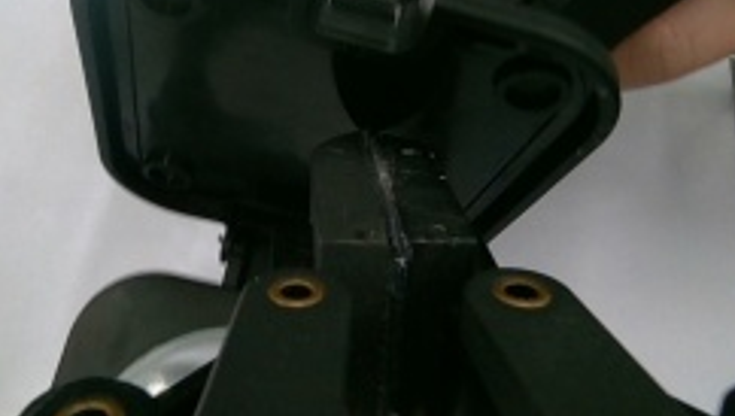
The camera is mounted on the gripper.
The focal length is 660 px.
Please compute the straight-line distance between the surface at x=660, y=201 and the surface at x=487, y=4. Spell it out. two hundred twenty-six millimetres
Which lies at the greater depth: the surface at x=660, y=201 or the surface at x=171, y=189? the surface at x=660, y=201
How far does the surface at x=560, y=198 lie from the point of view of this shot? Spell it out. two hundred sixty-six millimetres
